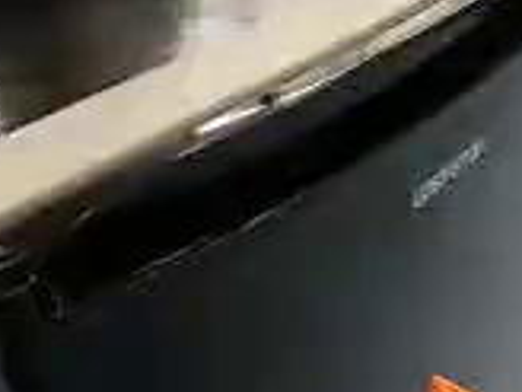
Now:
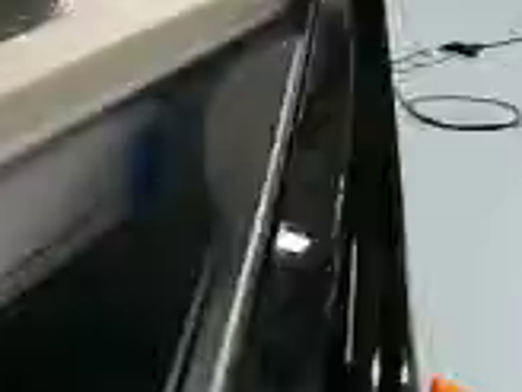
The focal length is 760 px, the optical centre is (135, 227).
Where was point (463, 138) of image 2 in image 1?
out of view
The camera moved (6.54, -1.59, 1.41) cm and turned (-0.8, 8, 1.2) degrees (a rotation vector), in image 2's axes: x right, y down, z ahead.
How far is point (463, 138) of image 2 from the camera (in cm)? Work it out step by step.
In image 1: out of view, so can't triangulate
Depth ≈ 206.9 cm
